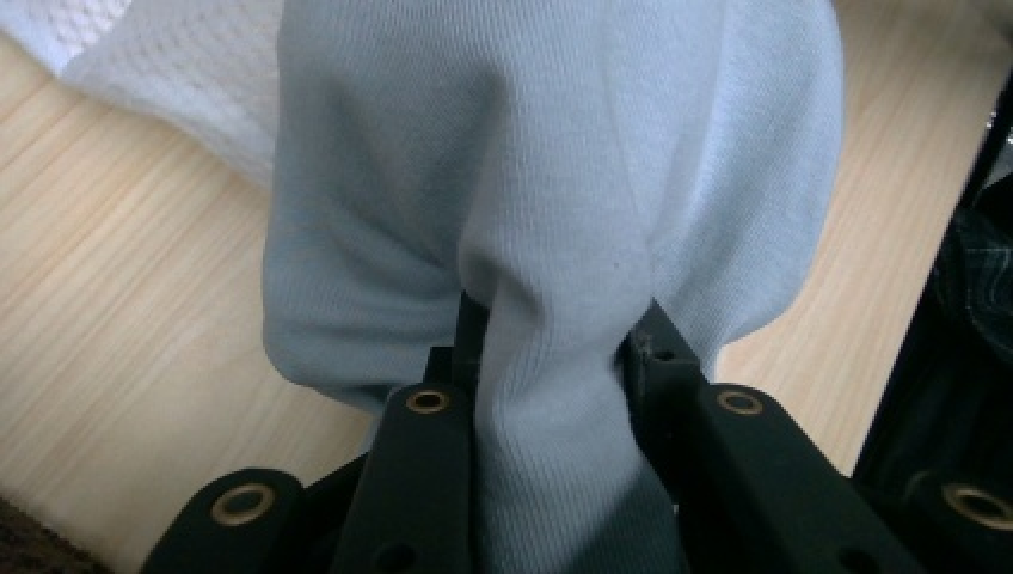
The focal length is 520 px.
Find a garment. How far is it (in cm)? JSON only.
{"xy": [550, 144], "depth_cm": 7.2}
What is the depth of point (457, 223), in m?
0.09
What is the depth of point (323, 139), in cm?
9.6
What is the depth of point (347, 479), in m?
0.07
